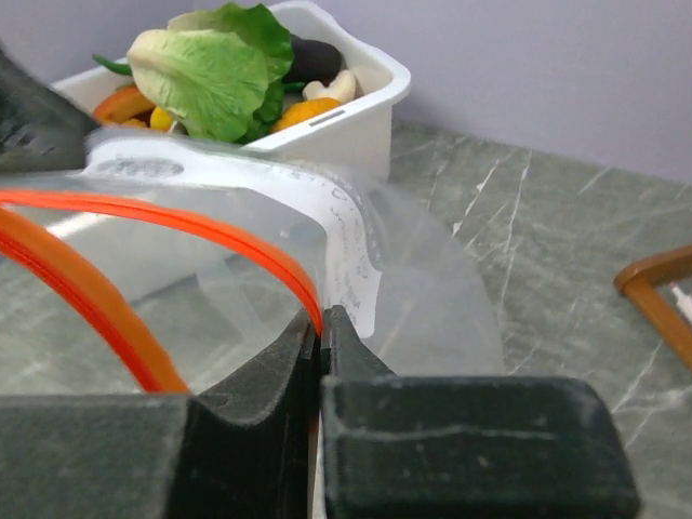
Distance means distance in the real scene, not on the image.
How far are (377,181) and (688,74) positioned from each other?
332 millimetres

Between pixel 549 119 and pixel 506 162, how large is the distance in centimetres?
7.0

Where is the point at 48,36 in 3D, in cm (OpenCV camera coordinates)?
(-38.2, -28.6, 58.9)

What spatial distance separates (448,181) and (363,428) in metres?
0.58

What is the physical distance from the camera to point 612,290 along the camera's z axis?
453mm

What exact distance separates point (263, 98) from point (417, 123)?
274mm

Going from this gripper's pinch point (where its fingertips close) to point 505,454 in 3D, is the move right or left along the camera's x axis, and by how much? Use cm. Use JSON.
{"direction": "right", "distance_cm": 1.8}

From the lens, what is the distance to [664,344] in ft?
1.35

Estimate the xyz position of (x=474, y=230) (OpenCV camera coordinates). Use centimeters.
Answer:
(14.3, -3.2, 52.6)

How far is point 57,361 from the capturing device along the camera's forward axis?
488 millimetres

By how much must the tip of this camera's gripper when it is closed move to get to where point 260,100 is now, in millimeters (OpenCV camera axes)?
(-80, -180, 324)

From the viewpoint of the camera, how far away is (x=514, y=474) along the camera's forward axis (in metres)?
0.03

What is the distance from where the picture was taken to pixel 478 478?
30mm

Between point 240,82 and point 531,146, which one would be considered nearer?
point 240,82

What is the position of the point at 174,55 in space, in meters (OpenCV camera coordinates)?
(-0.179, -0.213, 0.484)

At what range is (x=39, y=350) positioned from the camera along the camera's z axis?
0.50 metres

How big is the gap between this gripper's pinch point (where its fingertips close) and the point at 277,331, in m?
0.34

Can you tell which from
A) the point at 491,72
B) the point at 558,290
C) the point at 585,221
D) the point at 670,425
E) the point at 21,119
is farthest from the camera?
the point at 491,72

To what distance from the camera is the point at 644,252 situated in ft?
1.56

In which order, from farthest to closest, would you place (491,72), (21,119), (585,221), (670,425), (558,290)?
(491,72) → (585,221) → (558,290) → (670,425) → (21,119)

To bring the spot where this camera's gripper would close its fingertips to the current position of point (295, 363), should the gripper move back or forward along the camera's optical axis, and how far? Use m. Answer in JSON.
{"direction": "back", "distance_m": 0.054}

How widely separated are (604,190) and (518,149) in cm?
11.9

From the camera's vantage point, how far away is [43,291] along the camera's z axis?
560 mm

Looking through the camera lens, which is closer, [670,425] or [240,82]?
[670,425]

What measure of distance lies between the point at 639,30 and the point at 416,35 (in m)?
0.24

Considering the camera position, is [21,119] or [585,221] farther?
[585,221]

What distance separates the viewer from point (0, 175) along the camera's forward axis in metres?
0.11
